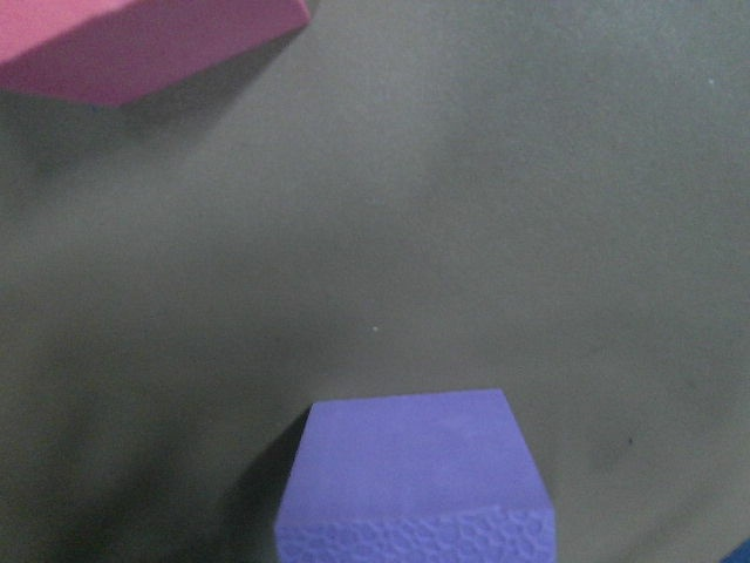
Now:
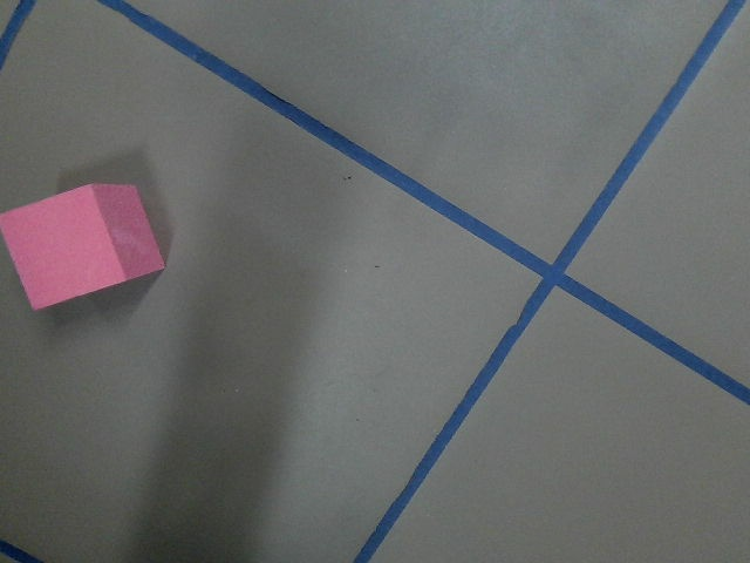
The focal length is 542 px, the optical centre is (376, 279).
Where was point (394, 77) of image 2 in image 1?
out of view
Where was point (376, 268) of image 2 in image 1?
out of view
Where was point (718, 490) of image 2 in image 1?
out of view
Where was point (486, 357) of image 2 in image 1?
out of view
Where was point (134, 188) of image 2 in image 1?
out of view
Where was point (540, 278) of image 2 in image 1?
out of view
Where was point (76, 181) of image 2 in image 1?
out of view
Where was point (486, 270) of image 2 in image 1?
out of view
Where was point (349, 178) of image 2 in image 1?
out of view
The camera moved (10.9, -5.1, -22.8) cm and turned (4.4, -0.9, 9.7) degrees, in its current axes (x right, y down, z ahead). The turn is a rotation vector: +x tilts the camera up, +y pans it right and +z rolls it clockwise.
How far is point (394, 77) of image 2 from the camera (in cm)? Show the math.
In image 1: out of view, so can't triangulate
Estimated depth ≈ 36.3 cm
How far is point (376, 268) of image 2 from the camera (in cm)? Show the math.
In image 1: out of view, so can't triangulate
Estimated depth ≈ 38.2 cm
